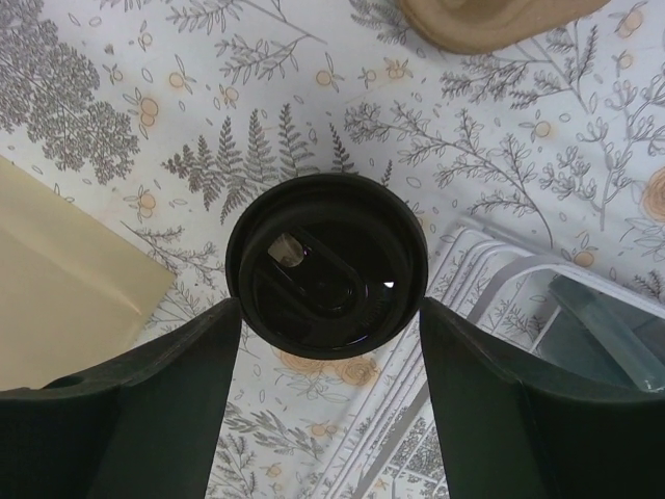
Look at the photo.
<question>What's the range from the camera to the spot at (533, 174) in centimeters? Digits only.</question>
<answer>25.4</answer>
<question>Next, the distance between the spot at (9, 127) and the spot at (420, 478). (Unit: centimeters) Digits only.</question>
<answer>40.3</answer>
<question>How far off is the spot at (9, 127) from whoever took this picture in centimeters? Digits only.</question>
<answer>25.6</answer>
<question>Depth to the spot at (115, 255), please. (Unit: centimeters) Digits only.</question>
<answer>28.5</answer>
